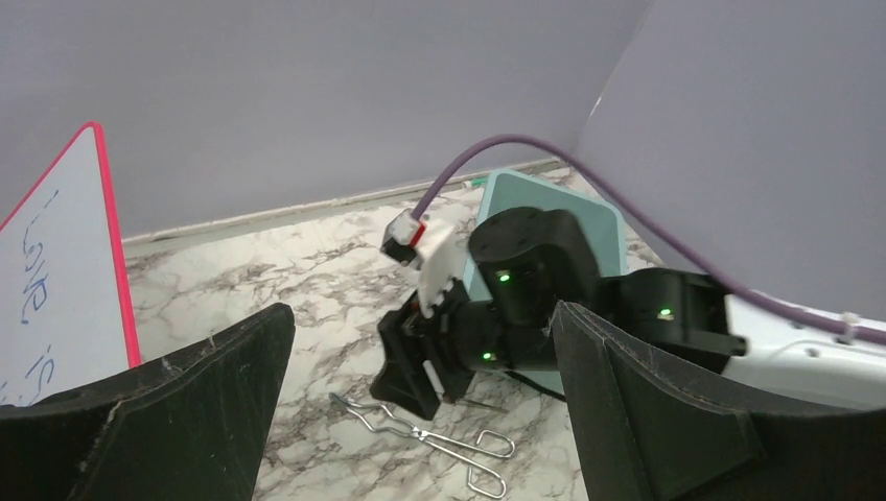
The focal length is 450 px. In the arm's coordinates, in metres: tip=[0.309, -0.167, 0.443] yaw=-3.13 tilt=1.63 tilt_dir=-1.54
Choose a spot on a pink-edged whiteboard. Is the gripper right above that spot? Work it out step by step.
Pink-edged whiteboard: pixel (52, 282)
Going straight down, the gripper lands: below the image
Error right in the image ≈ -0.278 m
Error up in the image ≈ 0.158 m
Image right, in the arm's axes = (cos(yaw), sin(yaw)) = (cos(-3.13), sin(-3.13)) = (-1.000, -0.012)
Image up, in the arm's axes = (-sin(yaw), cos(yaw)) = (0.012, -1.000)
Move = error right · image right + error up · image up = -0.278 · (-1.000, -0.012) + 0.158 · (0.012, -1.000) = (0.280, -0.155) m
Target = tip + move = (0.309, -0.167) + (0.280, -0.155) = (0.589, -0.322) m
Length of the move = √(0.280² + (-0.155)²) = 0.320 m
Lined up (within 0.02 m)? 0.320 ≥ 0.02, so no
